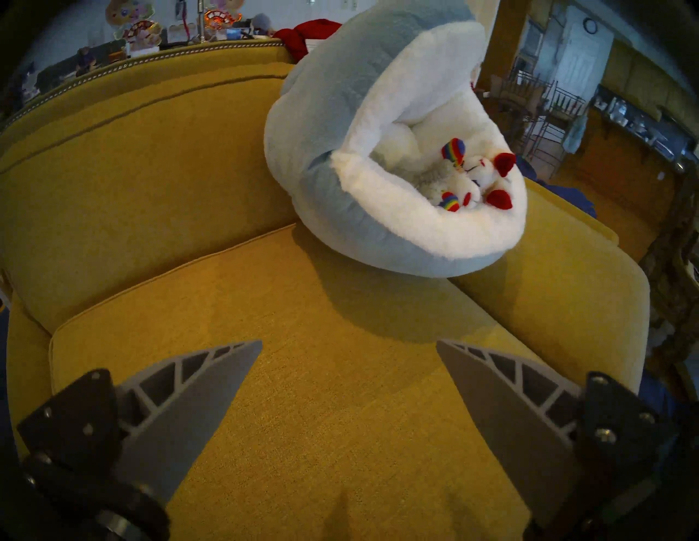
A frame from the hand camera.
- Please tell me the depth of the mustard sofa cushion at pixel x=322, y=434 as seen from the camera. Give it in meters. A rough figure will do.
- 0.24 m.
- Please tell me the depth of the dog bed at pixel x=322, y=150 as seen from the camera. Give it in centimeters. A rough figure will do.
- 22 cm.
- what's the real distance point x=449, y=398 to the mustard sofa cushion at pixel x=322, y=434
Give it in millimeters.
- 144 mm.
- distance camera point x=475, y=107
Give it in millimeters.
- 500 mm.
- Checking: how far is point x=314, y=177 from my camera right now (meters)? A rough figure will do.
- 0.23 m.
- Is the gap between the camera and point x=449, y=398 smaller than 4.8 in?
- No.
